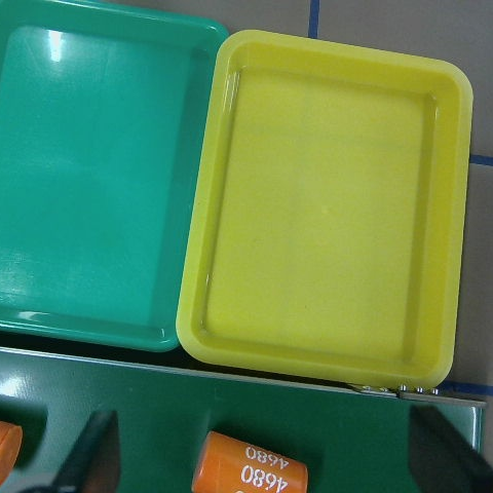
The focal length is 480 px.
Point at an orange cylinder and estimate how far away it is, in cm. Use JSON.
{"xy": [233, 466], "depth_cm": 36.8}
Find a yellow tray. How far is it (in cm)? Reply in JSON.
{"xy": [321, 269], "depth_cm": 47.8}
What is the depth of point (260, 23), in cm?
51.2
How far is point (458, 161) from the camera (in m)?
0.470
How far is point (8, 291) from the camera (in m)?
0.462
